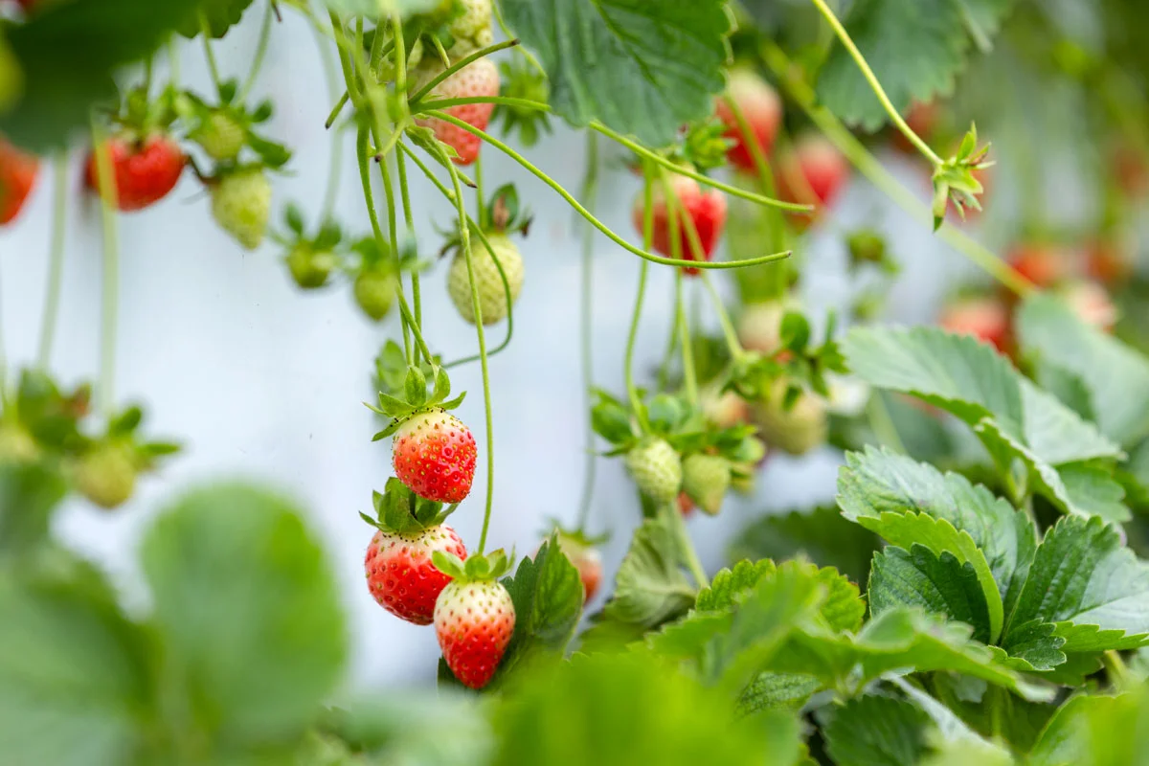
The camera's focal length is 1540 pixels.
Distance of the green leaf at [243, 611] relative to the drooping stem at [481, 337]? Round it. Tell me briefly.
Close to 7 inches.

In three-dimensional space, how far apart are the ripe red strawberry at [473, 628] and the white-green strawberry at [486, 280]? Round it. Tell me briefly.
About 5 inches apart.

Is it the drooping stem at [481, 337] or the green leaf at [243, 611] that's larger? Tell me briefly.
Larger one: the drooping stem.

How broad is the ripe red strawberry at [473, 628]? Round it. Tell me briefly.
Somewhere near 1 inch.

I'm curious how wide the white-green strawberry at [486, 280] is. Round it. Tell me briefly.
Best guess: 1 inch.

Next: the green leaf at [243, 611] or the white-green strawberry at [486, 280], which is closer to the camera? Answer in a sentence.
The green leaf is closer.

